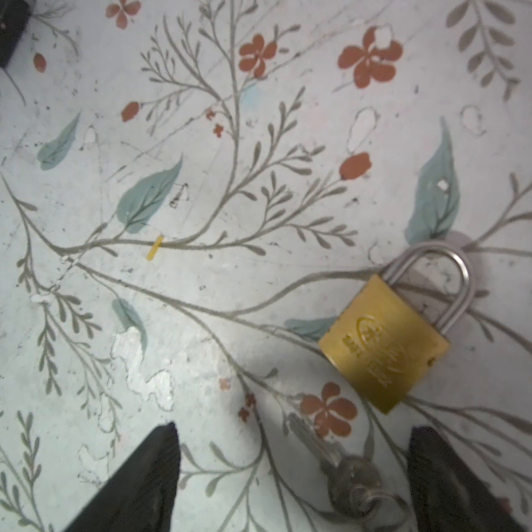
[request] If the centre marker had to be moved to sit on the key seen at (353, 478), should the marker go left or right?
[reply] right
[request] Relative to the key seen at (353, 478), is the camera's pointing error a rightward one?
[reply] no
